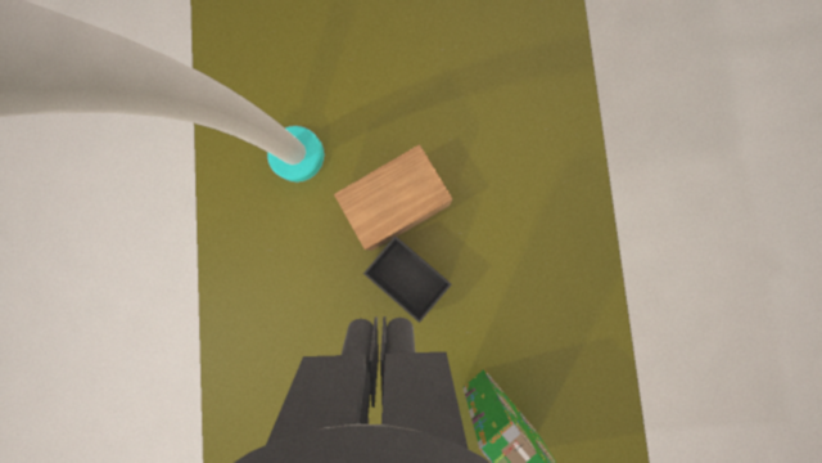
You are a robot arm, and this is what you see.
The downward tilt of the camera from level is 84 degrees.
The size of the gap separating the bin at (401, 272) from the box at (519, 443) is 12.6 centimetres.
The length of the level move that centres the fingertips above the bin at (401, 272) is 1.1 centimetres.
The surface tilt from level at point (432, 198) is 0 degrees.
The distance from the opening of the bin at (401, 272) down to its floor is 6.2 centimetres.
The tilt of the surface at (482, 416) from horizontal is 90 degrees.
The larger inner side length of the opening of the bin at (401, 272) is 10.0 centimetres.
